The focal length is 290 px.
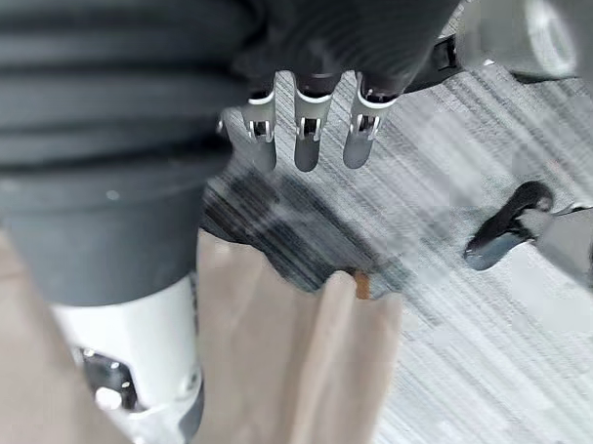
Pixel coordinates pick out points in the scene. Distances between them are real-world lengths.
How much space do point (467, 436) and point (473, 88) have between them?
82.2 cm

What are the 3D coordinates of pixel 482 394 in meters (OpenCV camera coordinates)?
(0.444, 0.414, 0.706)

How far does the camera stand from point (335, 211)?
0.62 meters

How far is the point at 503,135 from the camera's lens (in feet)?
1.78

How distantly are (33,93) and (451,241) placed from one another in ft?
2.20

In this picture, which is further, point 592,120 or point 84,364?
point 592,120

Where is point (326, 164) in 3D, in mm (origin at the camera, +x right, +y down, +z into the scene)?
(60, -115, 595)

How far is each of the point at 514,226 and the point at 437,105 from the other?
256mm

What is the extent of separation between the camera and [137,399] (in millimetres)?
63

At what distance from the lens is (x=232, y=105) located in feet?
0.18

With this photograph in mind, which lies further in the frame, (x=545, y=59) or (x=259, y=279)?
(x=259, y=279)

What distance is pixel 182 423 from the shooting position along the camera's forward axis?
0.07 m

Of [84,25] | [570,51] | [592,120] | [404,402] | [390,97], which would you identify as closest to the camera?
[84,25]

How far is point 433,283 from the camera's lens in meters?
0.64

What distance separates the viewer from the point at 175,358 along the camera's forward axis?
67 mm

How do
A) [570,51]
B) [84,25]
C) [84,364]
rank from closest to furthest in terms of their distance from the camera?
[84,25] → [84,364] → [570,51]

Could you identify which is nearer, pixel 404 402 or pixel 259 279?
pixel 259 279

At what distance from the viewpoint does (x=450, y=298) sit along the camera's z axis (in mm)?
645

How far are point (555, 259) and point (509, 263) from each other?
179mm

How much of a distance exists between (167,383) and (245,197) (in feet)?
1.92

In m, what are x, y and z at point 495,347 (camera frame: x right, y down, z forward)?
(0.446, 0.283, 0.667)

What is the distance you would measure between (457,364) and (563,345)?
218mm

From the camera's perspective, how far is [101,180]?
44 millimetres
